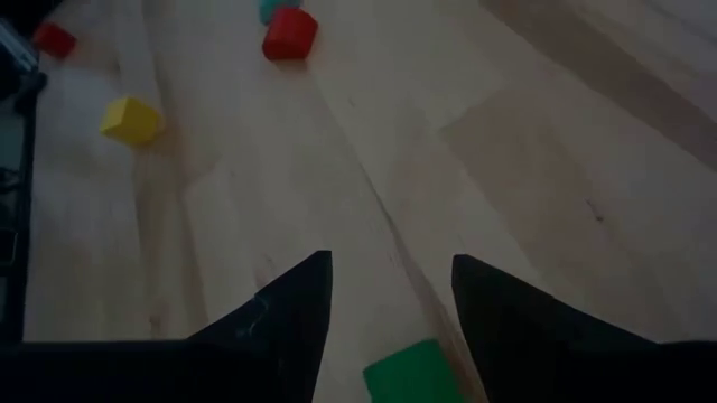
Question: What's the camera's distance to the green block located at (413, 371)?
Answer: 0.155 meters

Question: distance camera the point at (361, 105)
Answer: 0.233 meters

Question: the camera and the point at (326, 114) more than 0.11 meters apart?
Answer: Yes

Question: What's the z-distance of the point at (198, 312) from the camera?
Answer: 0.236 meters

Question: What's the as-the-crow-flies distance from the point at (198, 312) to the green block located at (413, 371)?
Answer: 0.151 meters

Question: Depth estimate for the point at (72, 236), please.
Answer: 0.330 meters

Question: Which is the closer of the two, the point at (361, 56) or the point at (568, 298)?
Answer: The point at (568, 298)

